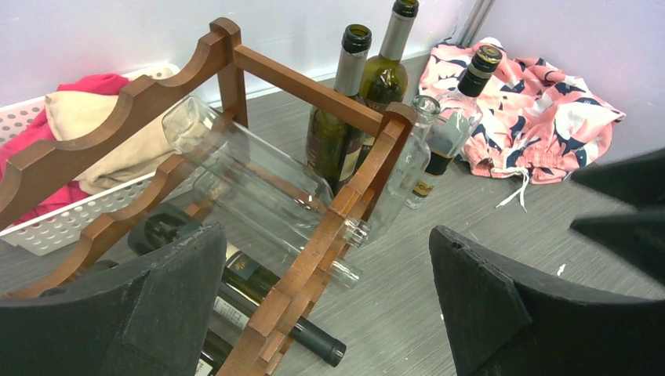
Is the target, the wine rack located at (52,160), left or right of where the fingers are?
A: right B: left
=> B: left
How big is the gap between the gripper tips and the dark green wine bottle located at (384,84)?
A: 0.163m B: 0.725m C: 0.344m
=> C: 0.344m
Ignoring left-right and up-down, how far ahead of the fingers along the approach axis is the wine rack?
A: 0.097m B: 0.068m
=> A: 0.097m
